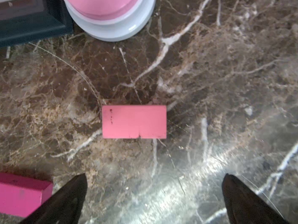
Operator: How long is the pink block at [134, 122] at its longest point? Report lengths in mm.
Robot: around 61 mm
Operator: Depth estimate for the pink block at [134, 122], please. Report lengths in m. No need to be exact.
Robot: It's 0.13 m away.
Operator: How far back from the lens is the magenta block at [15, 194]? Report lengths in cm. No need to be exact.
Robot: Around 14 cm.
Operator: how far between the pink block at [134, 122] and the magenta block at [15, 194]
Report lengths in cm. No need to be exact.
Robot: Close to 14 cm.
